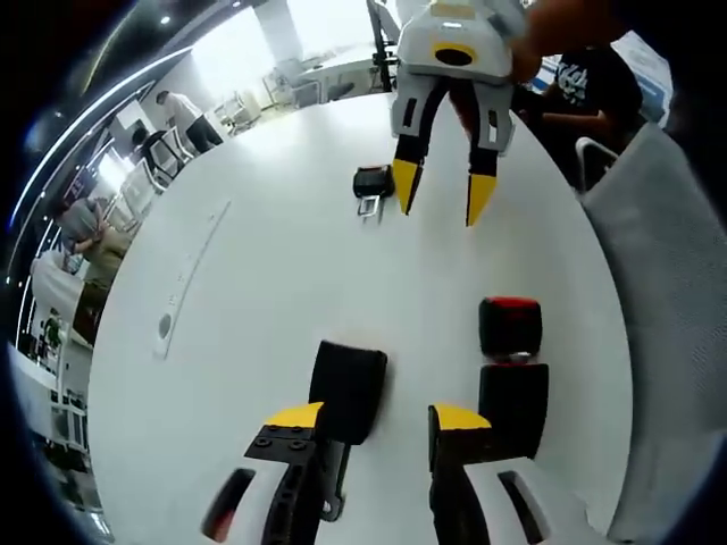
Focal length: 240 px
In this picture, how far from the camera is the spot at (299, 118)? 48.5 cm
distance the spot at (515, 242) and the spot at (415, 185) 11.9 cm
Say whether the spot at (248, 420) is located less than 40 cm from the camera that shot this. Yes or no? yes
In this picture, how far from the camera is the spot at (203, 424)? 18.1 cm
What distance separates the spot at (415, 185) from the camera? 19.1 cm
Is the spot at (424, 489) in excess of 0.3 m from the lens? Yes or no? no
